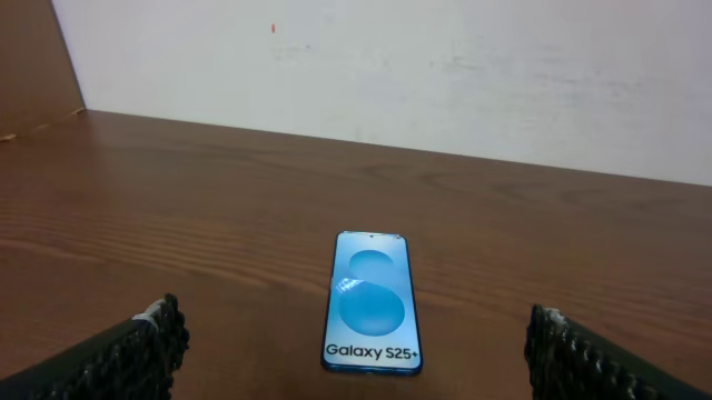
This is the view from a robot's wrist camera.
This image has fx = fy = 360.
<question>The phone seen at <372, 337> sits on which side of the fingers, left or right?</question>
<answer>right</answer>
<question>Do the fingers need to come up or go down in the wrist cam's view to aim at the phone seen at <372, 337>?</question>
<answer>down</answer>
<question>How much does the wrist need to advance for the fingertips to be even with the phone seen at <372, 337> (millimeters)? Just the number.</question>
<answer>134</answer>
